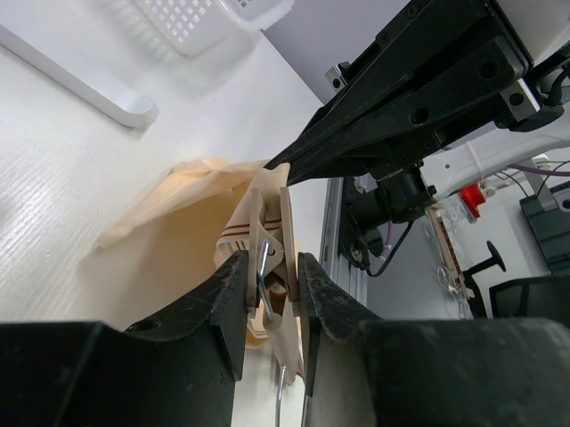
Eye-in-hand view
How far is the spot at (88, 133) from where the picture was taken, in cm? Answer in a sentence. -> In camera coordinates, the spot at (88, 133) has a depth of 30.3 cm.
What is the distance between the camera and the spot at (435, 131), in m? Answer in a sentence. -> The range from the camera to the spot at (435, 131) is 0.193 m.
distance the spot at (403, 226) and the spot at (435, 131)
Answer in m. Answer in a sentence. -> The direct distance between the spot at (403, 226) and the spot at (435, 131) works out to 0.625 m.
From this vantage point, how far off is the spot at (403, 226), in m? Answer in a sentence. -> The depth of the spot at (403, 226) is 0.788 m.
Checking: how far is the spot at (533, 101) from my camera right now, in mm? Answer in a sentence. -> The spot at (533, 101) has a depth from the camera of 161 mm.
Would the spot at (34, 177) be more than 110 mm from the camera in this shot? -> yes
